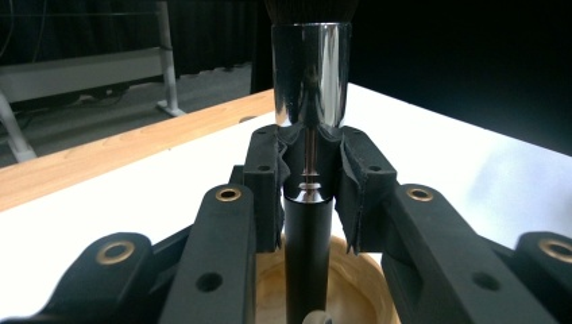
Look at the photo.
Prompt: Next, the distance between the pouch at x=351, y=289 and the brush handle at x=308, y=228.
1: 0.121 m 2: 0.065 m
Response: 2: 0.065 m

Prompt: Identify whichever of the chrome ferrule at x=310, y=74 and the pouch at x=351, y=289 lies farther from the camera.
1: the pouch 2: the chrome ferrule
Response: 1: the pouch

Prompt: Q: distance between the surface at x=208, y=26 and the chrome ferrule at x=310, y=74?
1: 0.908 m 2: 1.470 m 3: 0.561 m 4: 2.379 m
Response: 4: 2.379 m

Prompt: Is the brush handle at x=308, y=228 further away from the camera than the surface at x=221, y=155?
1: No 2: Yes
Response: 1: No

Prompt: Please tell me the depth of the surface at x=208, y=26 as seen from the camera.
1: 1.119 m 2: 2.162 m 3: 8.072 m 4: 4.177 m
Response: 2: 2.162 m

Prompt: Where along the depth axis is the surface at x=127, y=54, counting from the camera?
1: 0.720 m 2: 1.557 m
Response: 2: 1.557 m

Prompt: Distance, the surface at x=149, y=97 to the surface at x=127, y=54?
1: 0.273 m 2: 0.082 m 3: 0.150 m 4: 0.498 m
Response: 4: 0.498 m

